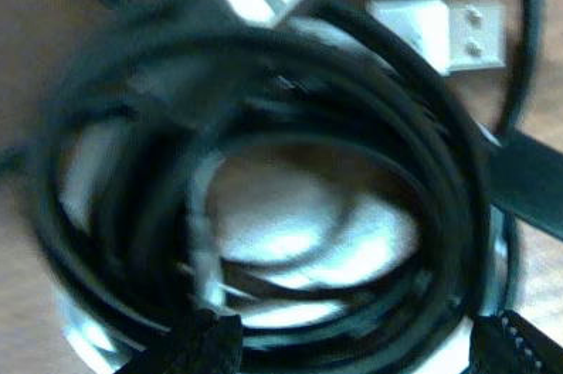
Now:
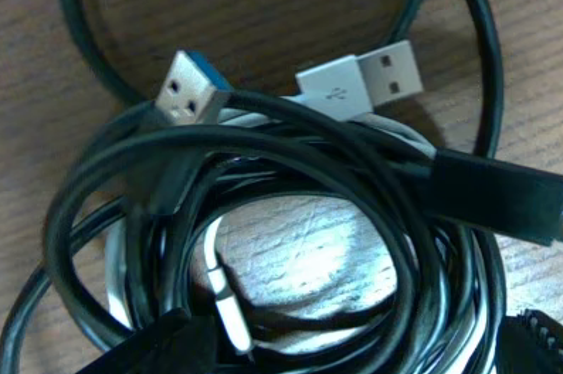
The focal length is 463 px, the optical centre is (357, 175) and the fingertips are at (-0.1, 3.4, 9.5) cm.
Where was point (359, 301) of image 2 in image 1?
[341, 273]
